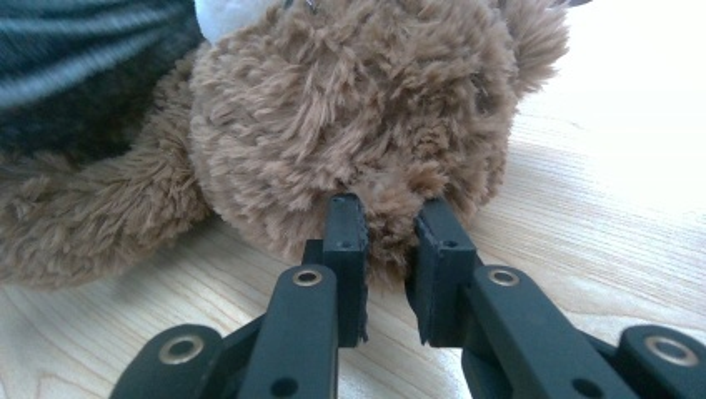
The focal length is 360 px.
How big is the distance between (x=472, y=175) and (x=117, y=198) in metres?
0.148

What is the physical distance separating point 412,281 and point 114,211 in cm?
13.6

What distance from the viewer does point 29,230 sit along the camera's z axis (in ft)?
0.483

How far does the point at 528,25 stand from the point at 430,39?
0.034 m

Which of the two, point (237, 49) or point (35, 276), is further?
point (35, 276)

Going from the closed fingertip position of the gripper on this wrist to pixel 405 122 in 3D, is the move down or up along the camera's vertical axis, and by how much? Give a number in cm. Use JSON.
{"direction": "up", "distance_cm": 2.6}

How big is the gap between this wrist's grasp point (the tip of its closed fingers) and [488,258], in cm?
6.2

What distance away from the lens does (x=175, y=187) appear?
167 mm

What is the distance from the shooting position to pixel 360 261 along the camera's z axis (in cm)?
7.3

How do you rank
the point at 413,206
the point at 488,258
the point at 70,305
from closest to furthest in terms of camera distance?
the point at 413,206, the point at 488,258, the point at 70,305

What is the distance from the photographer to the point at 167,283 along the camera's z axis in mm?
178

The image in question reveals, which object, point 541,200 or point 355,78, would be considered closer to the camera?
point 355,78

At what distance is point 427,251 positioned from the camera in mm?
79

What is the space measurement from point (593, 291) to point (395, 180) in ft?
0.305

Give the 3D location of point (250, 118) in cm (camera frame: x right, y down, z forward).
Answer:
(-2.8, -2.2, 9.8)

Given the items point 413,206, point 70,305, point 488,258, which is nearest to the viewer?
point 413,206

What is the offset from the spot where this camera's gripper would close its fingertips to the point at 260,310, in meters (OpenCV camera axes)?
(-0.048, 0.041, 0.043)

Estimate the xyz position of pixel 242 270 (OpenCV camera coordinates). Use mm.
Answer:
(-53, 34, 173)

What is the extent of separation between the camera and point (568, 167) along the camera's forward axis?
0.173 meters

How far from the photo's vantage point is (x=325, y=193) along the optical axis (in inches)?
3.81

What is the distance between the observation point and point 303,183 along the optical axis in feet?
0.316

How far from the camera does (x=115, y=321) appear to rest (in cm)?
16.9

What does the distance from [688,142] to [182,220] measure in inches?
9.50

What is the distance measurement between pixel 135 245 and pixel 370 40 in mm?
141

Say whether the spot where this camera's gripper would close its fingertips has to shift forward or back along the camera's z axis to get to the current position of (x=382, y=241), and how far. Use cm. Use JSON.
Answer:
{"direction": "back", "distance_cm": 2.1}

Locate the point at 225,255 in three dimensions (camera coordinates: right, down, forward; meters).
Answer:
(-0.064, 0.028, 0.182)
